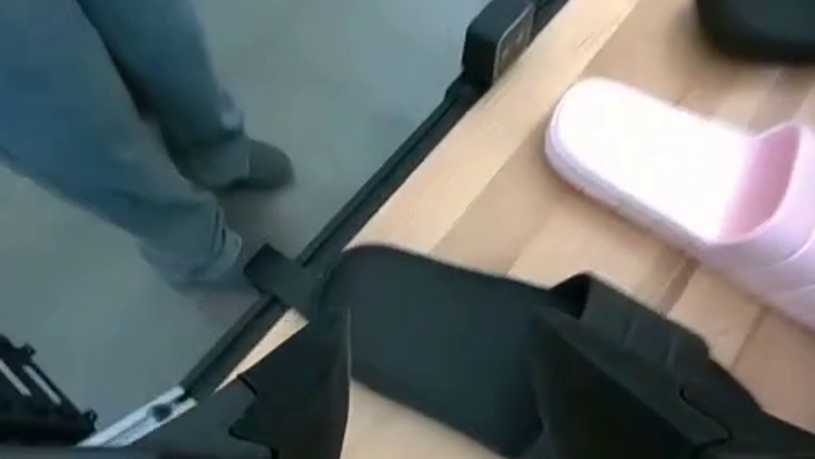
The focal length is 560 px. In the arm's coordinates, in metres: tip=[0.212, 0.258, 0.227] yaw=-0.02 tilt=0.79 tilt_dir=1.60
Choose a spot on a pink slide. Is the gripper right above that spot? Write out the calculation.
Pink slide: at (746, 202)
Where the gripper would land: (424, 435)
Error right in the image: about 0.196 m
Error up in the image: about 0.126 m
Image right, in the arm's axes = (cos(yaw), sin(yaw)) = (cos(-0.02), sin(-0.02)) = (1.000, -0.020)
Image up, in the arm's axes = (-sin(yaw), cos(yaw)) = (0.020, 1.000)
Move = error right * image right + error up * image up = 0.196 * (1.000, -0.020) + 0.126 * (0.020, 1.000) = (0.199, 0.122) m
Target = tip + move = (0.212, 0.258) + (0.199, 0.122) = (0.411, 0.380) m
Distance to move = sqrt(0.199^2 + 0.122^2) = 0.233 m
Lined up (within 0.02 m)? 0.233 >= 0.02, so no
